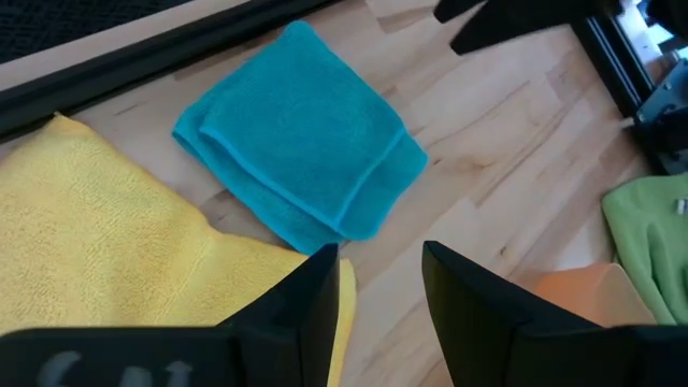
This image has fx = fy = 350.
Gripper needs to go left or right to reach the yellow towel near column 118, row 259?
Left.
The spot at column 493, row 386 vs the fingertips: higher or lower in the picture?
In the picture, the spot at column 493, row 386 appears lower than the fingertips.
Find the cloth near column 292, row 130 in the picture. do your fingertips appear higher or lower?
In the picture, the fingertips appear lower than the cloth near column 292, row 130.
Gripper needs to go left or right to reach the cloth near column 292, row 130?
Left.
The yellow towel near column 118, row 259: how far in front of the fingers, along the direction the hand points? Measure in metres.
It's 0.104 m.
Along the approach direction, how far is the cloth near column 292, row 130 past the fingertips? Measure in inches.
Something like 7.0 in.
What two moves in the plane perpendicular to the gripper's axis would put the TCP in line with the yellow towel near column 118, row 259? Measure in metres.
It's 0.162 m to the left and 0.062 m down.
